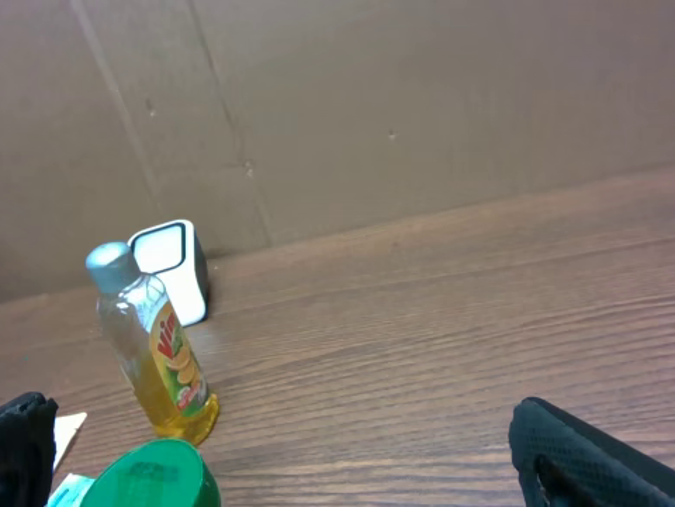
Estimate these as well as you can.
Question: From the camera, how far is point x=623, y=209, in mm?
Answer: 520 mm, roughly.

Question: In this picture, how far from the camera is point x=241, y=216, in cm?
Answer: It's roughly 63.6 cm from the lens.

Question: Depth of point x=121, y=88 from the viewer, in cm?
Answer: Estimated at 56.0 cm.

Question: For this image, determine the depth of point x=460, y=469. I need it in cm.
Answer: The depth is 28.4 cm.

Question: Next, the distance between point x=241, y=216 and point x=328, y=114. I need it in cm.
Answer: ~18.5 cm

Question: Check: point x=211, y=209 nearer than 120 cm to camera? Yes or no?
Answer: Yes

